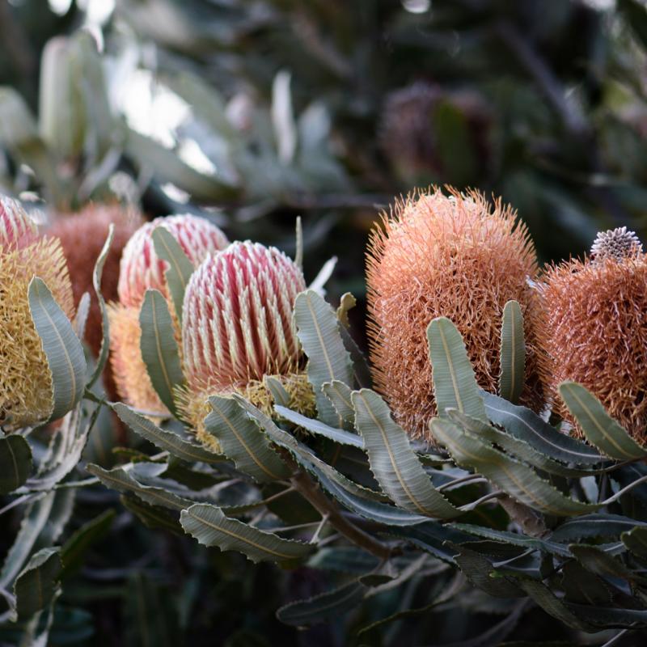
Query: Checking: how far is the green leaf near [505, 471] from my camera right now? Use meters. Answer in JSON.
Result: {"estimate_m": 0.557}
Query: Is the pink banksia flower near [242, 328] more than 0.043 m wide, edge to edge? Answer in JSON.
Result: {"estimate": true}
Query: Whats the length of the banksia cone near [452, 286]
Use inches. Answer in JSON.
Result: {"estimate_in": 4.4}
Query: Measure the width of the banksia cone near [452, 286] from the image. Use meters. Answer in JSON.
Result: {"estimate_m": 0.079}
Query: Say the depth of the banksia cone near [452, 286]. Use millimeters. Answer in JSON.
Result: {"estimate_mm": 603}
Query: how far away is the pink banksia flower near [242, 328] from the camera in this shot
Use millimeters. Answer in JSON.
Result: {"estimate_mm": 638}
